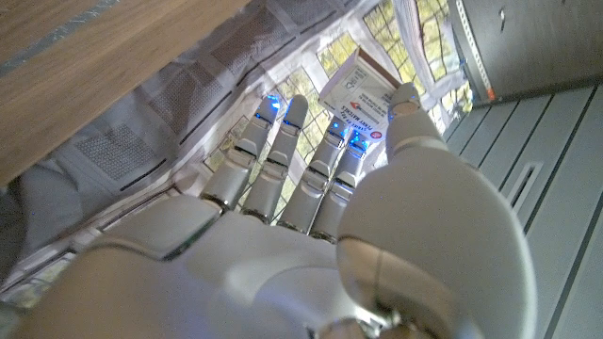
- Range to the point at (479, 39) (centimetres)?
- 176.0 centimetres
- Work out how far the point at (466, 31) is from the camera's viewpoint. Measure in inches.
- 68.6 inches
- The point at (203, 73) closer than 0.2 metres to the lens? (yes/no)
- no
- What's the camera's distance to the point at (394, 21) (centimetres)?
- 81.5 centimetres
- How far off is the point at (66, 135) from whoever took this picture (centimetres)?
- 45.5 centimetres
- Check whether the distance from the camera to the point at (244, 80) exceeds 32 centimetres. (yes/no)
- yes
